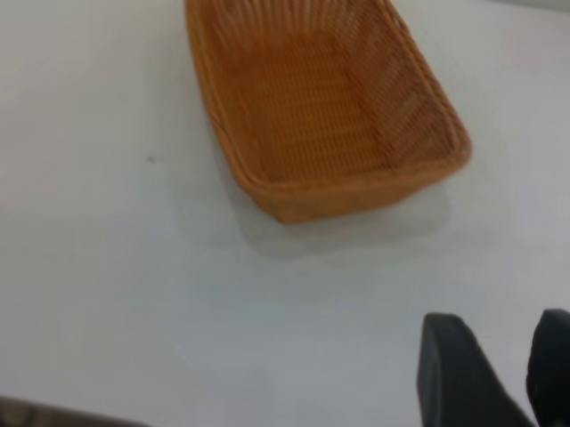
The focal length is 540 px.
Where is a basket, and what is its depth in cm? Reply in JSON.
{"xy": [335, 120], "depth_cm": 56.7}
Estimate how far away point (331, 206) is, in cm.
45.7
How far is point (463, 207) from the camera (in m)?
0.523
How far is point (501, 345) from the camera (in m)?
0.449
